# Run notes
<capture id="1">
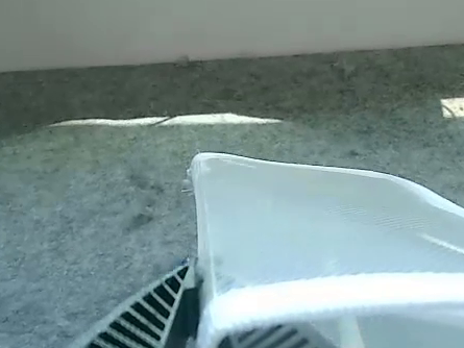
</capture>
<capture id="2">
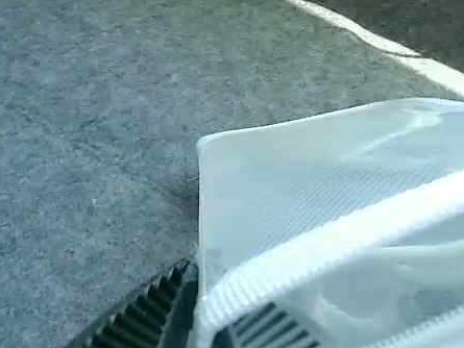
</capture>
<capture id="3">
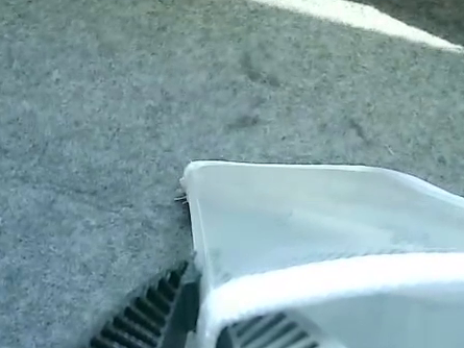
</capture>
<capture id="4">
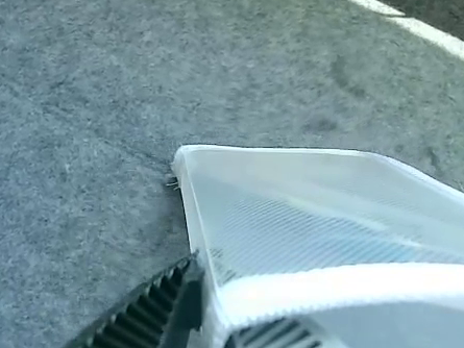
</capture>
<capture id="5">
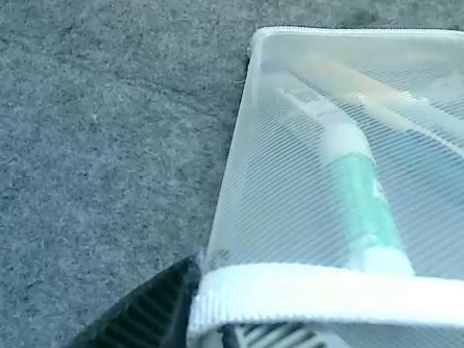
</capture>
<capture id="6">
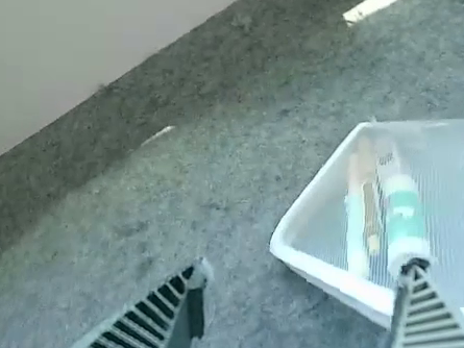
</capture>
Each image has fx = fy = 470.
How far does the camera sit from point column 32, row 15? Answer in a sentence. From the lens, point column 32, row 15 is about 40.9 centimetres away.
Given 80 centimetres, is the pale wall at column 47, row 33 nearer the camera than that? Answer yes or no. yes
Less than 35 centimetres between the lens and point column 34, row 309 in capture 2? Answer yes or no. yes
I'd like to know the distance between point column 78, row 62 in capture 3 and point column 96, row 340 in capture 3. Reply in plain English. Straight-line distance, point column 78, row 62 in capture 3 to point column 96, row 340 in capture 3: 28.1 centimetres.
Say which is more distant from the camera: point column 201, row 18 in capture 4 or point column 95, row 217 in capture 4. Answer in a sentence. In terms of distance to the camera, between point column 201, row 18 in capture 4 and point column 95, row 217 in capture 4 the larger belongs to point column 201, row 18 in capture 4.
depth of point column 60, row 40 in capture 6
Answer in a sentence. The estimated depth of point column 60, row 40 in capture 6 from the camera is 43.7 centimetres.
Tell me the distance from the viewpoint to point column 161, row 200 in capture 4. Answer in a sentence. The distance from the camera to point column 161, row 200 in capture 4 is 29.0 centimetres.
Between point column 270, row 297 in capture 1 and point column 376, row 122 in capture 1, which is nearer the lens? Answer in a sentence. Of point column 376, row 122 in capture 1 and point column 270, row 297 in capture 1, the lower depth value goes to point column 270, row 297 in capture 1.
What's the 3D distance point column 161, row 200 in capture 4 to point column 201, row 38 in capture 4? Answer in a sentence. Measured point to point, point column 161, row 200 in capture 4 and point column 201, row 38 in capture 4 are 12.7 centimetres apart.
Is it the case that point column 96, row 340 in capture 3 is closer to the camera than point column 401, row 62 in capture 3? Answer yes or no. yes
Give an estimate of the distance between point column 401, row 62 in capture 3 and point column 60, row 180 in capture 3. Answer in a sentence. Taking depth into account, point column 401, row 62 in capture 3 and point column 60, row 180 in capture 3 are 25.4 centimetres apart.
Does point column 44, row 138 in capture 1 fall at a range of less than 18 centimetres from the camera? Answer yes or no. no
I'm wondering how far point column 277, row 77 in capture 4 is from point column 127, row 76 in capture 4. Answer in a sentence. Point column 277, row 77 in capture 4 lies at a distance from point column 127, row 76 in capture 4 of about 10.4 centimetres.
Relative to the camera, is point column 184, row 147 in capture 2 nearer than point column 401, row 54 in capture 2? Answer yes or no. yes
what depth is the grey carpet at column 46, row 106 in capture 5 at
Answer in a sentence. The grey carpet at column 46, row 106 in capture 5 is at a depth of 28.0 centimetres.
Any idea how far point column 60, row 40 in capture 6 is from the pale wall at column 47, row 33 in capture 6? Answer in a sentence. distance from point column 60, row 40 in capture 6 to the pale wall at column 47, row 33 in capture 6 is roughly 1.3 centimetres
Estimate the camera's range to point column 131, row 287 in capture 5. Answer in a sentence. From the lens, point column 131, row 287 in capture 5 is about 25.5 centimetres away.
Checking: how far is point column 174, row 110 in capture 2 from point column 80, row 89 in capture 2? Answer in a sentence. The segment joining point column 174, row 110 in capture 2 and point column 80, row 89 in capture 2 has a length of 6.9 centimetres.
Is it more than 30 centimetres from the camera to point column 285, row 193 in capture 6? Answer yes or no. yes
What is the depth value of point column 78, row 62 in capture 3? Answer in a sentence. Looking through the camera, point column 78, row 62 in capture 3 is about 34.1 centimetres away.
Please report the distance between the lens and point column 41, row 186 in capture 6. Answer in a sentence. The camera is separated from point column 41, row 186 in capture 6 by 47.5 centimetres.
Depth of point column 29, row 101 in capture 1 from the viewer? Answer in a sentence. Point column 29, row 101 in capture 1 is at a depth of 46.5 centimetres.
